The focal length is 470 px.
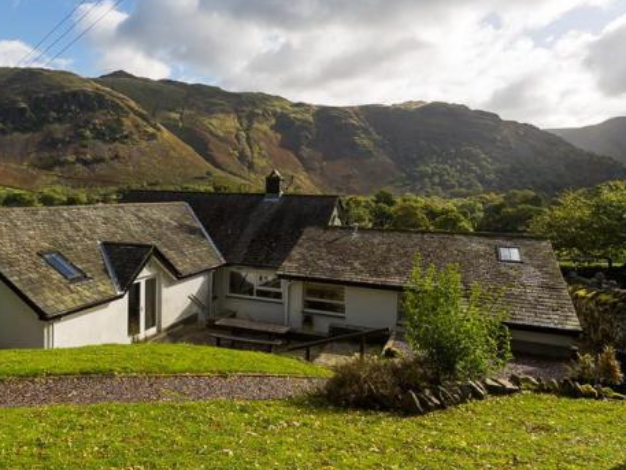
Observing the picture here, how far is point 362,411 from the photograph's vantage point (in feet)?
35.1

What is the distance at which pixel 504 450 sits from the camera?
8604 millimetres

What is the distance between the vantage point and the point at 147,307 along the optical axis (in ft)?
67.7

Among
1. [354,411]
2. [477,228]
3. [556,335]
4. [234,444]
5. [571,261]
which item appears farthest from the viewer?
[477,228]

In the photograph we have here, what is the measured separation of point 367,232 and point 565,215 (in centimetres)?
2188

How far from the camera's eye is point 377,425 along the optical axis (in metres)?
9.75

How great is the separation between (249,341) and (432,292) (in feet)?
30.4

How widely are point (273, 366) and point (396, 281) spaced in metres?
8.60

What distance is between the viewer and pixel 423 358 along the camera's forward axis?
12291 millimetres

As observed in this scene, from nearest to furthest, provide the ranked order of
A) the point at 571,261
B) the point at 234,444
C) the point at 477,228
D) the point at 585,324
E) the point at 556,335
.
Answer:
the point at 234,444, the point at 556,335, the point at 585,324, the point at 571,261, the point at 477,228

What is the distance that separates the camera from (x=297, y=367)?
14668mm

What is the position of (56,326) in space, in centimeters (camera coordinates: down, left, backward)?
(320, 894, -1557)

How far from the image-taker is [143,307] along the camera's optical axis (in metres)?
20.1

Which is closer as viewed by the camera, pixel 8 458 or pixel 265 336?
pixel 8 458

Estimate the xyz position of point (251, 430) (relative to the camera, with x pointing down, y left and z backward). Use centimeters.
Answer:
(374, 120, -891)

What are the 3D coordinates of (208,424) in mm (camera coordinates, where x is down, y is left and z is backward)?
(3713, 2065, -9073)

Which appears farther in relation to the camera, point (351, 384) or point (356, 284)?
point (356, 284)

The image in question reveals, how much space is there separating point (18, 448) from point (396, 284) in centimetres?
1609

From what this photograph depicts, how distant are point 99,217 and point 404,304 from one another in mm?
16168

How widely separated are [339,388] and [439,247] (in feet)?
44.2

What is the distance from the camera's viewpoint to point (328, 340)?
59.6 feet

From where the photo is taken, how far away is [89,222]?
2133 centimetres

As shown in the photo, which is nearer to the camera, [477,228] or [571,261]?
[571,261]
